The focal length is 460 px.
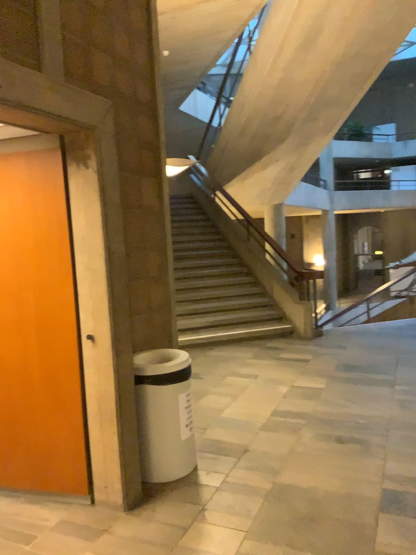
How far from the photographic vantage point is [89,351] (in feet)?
8.48

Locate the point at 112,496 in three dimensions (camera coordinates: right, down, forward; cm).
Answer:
(-54, 127, 263)

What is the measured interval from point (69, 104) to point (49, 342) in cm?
130

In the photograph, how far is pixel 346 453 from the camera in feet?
10.0

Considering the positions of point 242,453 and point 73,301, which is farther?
point 242,453

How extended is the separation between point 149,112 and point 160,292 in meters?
1.38

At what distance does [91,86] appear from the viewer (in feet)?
9.52

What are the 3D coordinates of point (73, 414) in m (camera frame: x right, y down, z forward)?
(-0.76, 0.81, 2.64)

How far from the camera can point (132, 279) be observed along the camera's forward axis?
3566mm

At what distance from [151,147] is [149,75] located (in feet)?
1.74

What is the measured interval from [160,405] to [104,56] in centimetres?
227

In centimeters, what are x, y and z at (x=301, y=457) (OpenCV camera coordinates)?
(62, 122, 303)

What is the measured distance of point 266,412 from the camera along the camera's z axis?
3.81 meters

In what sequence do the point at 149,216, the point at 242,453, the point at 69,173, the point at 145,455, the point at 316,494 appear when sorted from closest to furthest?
the point at 69,173 < the point at 316,494 < the point at 145,455 < the point at 242,453 < the point at 149,216

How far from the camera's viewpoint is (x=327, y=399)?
4.01m

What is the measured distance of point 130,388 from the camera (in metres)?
2.62

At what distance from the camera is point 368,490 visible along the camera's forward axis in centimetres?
263

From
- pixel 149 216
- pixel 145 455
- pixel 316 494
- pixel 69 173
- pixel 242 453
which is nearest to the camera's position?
pixel 69 173

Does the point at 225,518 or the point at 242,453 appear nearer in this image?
the point at 225,518

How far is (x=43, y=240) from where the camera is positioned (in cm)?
258

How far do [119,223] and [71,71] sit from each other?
97cm

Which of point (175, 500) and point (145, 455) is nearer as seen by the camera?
point (175, 500)

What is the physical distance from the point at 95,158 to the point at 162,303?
149 cm
